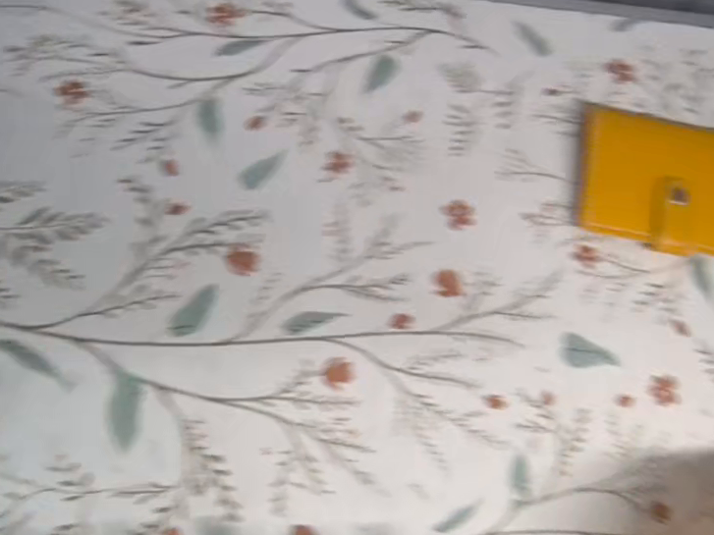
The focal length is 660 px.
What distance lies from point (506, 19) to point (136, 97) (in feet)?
0.73

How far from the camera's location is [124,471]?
1.002 feet

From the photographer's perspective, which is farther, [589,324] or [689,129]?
[689,129]

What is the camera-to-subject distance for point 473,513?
0.30 metres

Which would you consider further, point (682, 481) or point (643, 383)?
point (643, 383)

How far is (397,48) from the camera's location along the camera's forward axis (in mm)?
415

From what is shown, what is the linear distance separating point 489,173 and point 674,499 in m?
0.19

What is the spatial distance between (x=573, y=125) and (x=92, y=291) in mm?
277

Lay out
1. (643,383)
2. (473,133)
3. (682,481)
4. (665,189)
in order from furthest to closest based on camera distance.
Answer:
1. (473,133)
2. (665,189)
3. (643,383)
4. (682,481)

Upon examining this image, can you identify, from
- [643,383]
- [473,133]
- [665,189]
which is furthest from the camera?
[473,133]

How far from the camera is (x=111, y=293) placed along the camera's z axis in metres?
0.34

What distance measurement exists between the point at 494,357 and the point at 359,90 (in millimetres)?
166

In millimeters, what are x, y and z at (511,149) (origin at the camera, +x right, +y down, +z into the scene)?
(92, -62, 388)

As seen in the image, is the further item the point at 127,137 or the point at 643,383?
the point at 127,137

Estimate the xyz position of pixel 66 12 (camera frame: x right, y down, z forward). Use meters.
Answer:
(-0.155, -0.127, 0.414)

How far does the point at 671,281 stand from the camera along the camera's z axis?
35.4 centimetres

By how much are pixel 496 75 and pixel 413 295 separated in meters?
0.15

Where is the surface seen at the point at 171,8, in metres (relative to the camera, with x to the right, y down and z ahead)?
(-0.100, -0.133, 0.418)

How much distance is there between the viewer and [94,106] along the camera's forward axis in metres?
0.39

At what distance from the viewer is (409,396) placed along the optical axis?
32.3 cm

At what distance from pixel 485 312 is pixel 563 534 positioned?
4.44 inches

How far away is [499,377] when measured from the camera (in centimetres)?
32.8

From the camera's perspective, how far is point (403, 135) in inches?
15.31
